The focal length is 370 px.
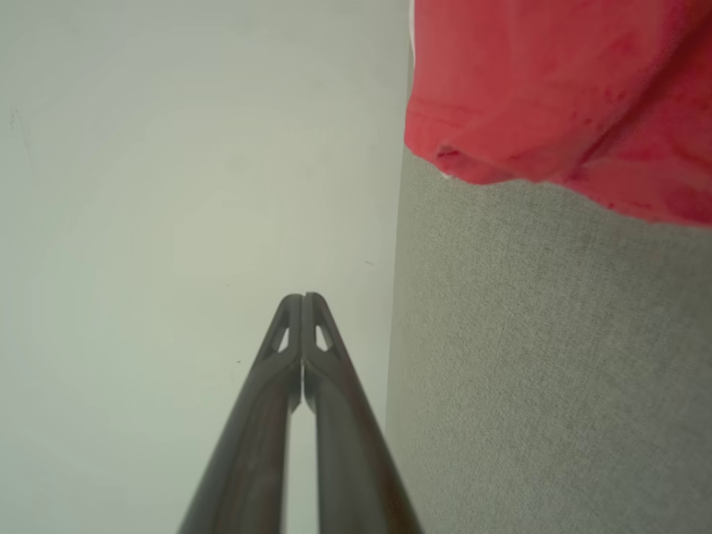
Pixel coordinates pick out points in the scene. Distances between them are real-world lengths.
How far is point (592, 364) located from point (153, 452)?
736 mm

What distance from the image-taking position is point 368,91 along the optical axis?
537mm

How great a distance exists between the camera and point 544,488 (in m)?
0.204

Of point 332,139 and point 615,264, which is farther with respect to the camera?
point 332,139

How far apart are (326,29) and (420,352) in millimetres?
446

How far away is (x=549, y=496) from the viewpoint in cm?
20.0

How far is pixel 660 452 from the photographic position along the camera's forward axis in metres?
0.144

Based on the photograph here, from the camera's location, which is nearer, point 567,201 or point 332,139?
point 567,201

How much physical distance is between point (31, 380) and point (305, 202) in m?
0.569

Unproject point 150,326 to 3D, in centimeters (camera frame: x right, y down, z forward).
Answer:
(-35.5, 10.2, 58.6)

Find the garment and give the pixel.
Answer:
(584,97)

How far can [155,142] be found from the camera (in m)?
0.521

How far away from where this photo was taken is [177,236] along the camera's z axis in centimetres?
56.1

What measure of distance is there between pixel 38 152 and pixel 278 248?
1.222 feet

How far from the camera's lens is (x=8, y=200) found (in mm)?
471

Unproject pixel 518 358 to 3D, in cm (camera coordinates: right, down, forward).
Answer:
(10.0, 5.7, 23.0)

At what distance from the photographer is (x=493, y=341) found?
0.843 feet

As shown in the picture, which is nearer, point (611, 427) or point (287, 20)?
point (611, 427)
